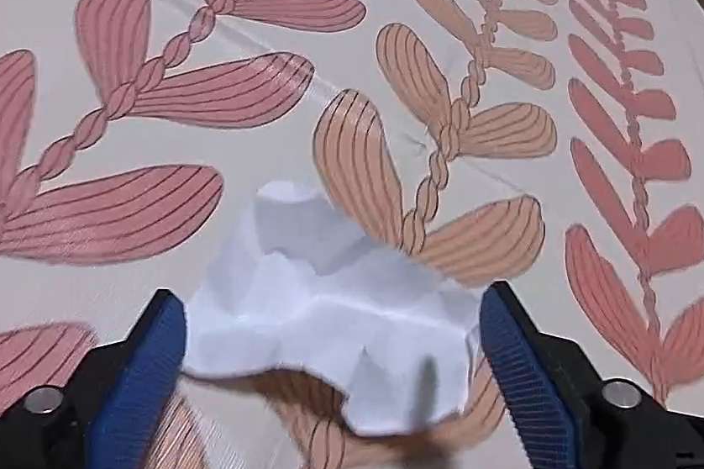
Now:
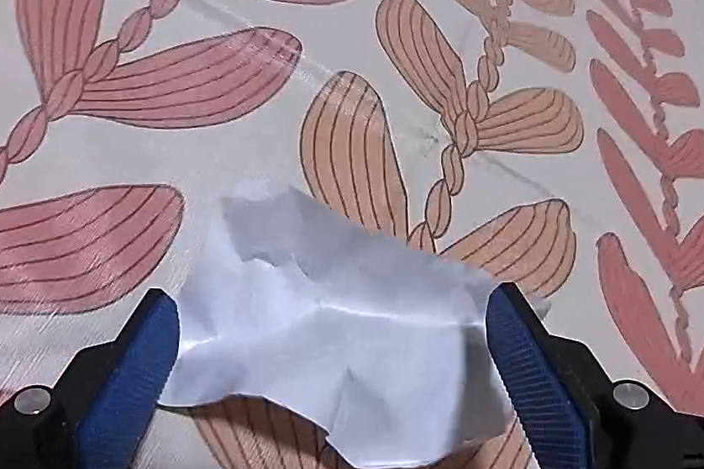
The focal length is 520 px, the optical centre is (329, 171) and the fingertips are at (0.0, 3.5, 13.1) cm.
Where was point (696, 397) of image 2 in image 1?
[663, 368]
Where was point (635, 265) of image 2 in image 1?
[602, 251]
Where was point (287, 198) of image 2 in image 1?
[306, 203]
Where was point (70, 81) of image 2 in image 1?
[125, 91]
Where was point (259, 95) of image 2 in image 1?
[280, 107]
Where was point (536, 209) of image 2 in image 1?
[510, 204]
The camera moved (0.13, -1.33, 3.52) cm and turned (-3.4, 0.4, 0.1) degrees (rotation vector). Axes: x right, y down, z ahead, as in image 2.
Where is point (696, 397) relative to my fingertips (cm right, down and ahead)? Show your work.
In image 1: (663, 368)
Lens distortion: too large to triangulate
Depth by eye ≈ 14.3 cm
Right of the camera ≈ 13.6 cm
Down from the camera ≈ 8.4 cm
From the fingertips = (right, down, depth) - fingertips = (13.6, 8.4, 14.3) - (0.0, 3.5, 13.1) = (13.6, 4.9, 1.2) cm
Between the fingers? no
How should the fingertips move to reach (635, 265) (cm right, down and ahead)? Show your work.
In image 1: (602, 251)
Lens distortion: significant, but it mostly cancels in the depth
Without the rotation = (602, 251) rotated by (3.4, -0.4, -0.1) degrees = (596, 219)
Disparity in y = 219 - 265 = -46 px
Pixels from centre = 219 - 171 = 48 px
Depth = (focal length · move down - pixels from centre · move ahead) / disparity = (520 · (-1.33) - 48 · 3.52) / (-46) = (-691.6 - 168.96) / (-46) = -860.56 / (-46) = 18.7 cm
Right of the camera ≈ 12.8 cm
Down from the camera ≈ 3.9 cm
From the fingertips = (right, down, depth) - fingertips = (12.8, 3.9, 18.7) - (0.0, 3.5, 13.1) = (12.8, 0.4, 5.6) cm
Between the fingers? no
